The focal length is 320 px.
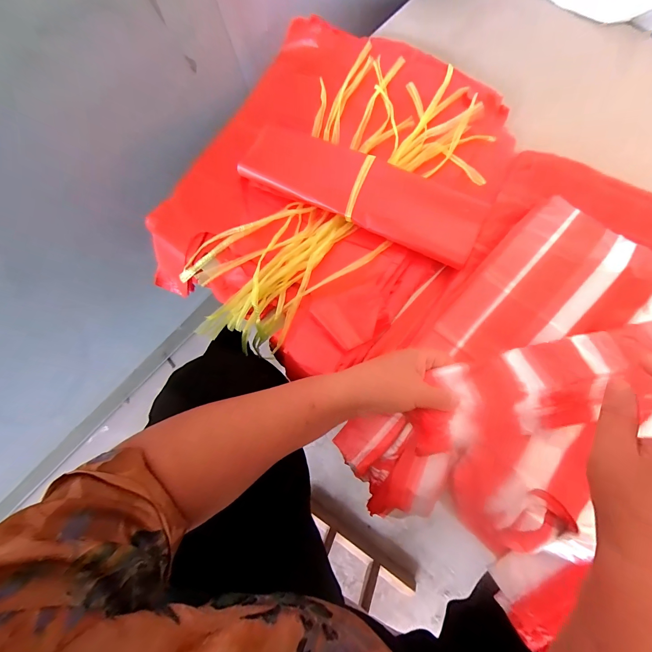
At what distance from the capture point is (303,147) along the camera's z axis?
496 millimetres

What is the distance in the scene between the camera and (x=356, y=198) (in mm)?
447

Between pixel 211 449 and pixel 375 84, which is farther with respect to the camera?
pixel 375 84

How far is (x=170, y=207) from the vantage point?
0.471 meters

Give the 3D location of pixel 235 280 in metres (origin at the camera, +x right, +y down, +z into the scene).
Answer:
(-0.132, -0.066, 0.463)

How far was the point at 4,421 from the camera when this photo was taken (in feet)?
2.485

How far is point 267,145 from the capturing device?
1.579 feet

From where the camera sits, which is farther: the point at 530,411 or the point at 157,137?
the point at 157,137

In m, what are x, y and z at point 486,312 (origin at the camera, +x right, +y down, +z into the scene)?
(0.203, -0.017, 0.402)

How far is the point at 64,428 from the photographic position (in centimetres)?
90.9

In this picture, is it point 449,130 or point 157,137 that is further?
point 157,137

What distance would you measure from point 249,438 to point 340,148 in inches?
17.46

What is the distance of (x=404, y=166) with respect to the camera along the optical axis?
0.478m

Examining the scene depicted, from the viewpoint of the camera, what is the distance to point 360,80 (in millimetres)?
501

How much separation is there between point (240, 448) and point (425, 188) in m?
0.427

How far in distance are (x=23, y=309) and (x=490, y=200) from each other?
2.421 feet

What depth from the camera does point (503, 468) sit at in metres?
0.349

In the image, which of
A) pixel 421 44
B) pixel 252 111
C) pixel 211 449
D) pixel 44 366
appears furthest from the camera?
pixel 44 366

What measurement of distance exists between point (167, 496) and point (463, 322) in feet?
1.230

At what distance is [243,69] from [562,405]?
664 mm

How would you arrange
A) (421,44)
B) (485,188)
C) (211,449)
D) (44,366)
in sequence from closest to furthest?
(211,449), (485,188), (421,44), (44,366)

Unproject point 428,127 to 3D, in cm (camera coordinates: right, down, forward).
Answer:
(15.4, -29.9, 47.8)

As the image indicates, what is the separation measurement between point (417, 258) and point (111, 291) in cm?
73.1
